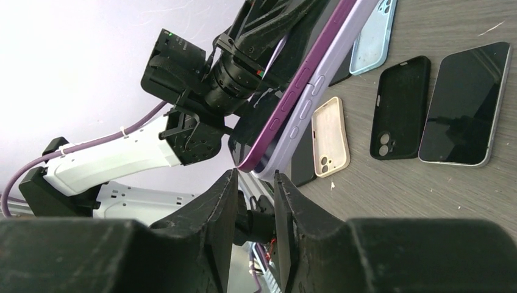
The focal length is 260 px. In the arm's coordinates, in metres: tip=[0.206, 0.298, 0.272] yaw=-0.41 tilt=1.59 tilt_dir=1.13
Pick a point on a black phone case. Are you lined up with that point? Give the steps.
Black phone case: at (401, 103)
Going straight down, the gripper lands at: (483, 259)
Gap right in the image ≈ 0.008 m (measured in the arm's xy plane; from this camera angle, the point appears left of the landing spot)
Gap up in the image ≈ 0.214 m
Image right, in the arm's axes = (cos(yaw), sin(yaw)) = (cos(-0.41), sin(-0.41)) = (0.917, -0.399)
Image up, in the arm's axes = (-sin(yaw), cos(yaw)) = (0.399, 0.917)
Move = gap right × image right + gap up × image up = 0.008 × (0.917, -0.399) + 0.214 × (0.399, 0.917) = (0.093, 0.193) m
New position = tip + move = (0.206, 0.298) + (0.093, 0.193) = (0.299, 0.491) m
Distance to move = √(0.093² + 0.193²) = 0.214 m
Lined up (within 0.02 m)? 0.214 ≥ 0.02, so no
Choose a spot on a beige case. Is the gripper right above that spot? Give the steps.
Beige case: at (329, 133)
Going straight down, the gripper lands at: (483, 259)
Gap right in the image ≈ -0.128 m
Gap up in the image ≈ 0.264 m
Image right, in the arm's axes = (cos(yaw), sin(yaw)) = (cos(-0.41), sin(-0.41)) = (0.917, -0.399)
Image up, in the arm's axes = (-sin(yaw), cos(yaw)) = (0.399, 0.917)
Move = gap right × image right + gap up × image up = -0.128 × (0.917, -0.399) + 0.264 × (0.399, 0.917) = (-0.012, 0.293) m
New position = tip + move = (0.206, 0.298) + (-0.012, 0.293) = (0.194, 0.591) m
Distance to move = √((-0.012)² + 0.293²) = 0.293 m
Lined up (within 0.02 m)? 0.293 ≥ 0.02, so no
